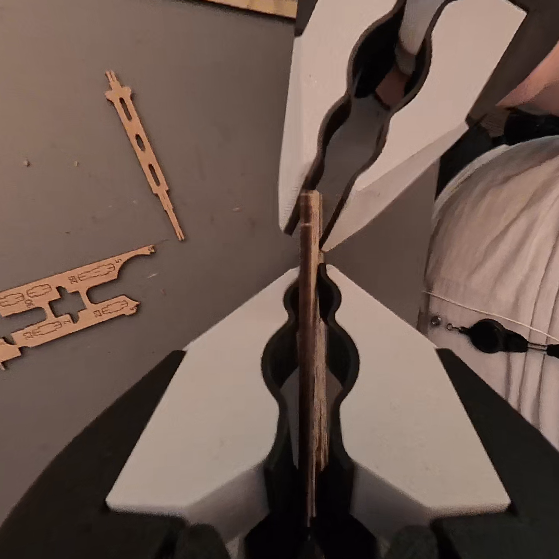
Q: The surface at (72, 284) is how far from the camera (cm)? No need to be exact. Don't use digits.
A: twenty-one centimetres
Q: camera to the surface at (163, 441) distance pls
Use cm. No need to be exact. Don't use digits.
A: eight centimetres
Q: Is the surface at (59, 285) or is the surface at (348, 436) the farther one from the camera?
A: the surface at (59, 285)
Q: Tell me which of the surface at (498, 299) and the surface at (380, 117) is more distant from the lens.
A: the surface at (498, 299)
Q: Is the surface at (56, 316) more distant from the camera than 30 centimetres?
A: no
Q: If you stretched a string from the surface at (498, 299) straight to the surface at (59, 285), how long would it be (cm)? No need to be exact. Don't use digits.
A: thirty-three centimetres
